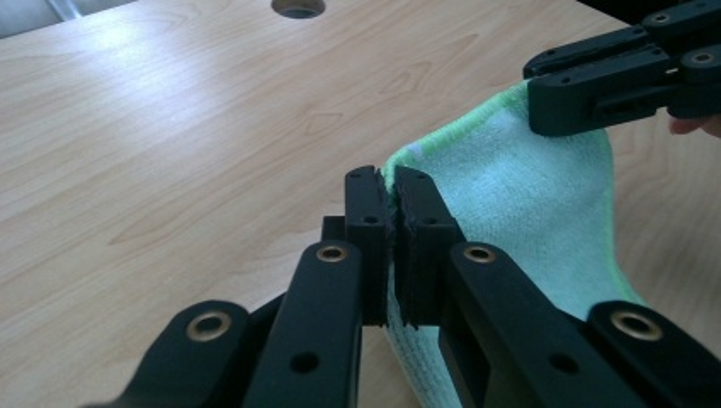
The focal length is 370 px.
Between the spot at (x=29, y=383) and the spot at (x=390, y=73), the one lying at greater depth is the spot at (x=390, y=73).
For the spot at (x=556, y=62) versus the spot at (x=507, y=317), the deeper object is the spot at (x=556, y=62).
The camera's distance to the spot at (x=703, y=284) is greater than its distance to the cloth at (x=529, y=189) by 0.07 m.
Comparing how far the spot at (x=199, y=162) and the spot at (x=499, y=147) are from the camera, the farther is the spot at (x=199, y=162).
